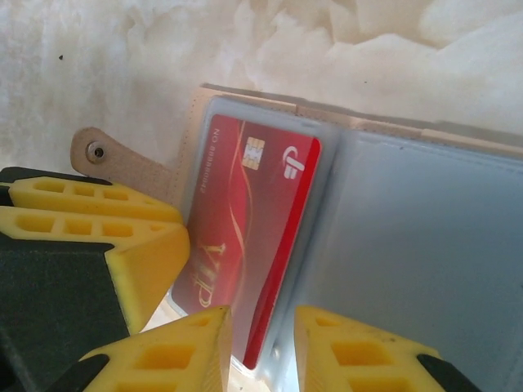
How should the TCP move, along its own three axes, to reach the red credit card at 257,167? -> left by 0.2 cm; up by 3.2 cm; forward by 4.3 cm
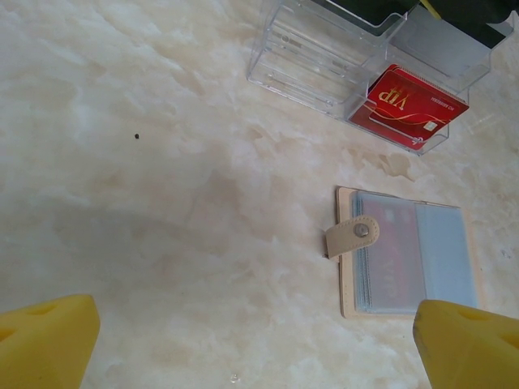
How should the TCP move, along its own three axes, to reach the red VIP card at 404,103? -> right by 13.0 cm; up by 2.4 cm; forward by 22.0 cm
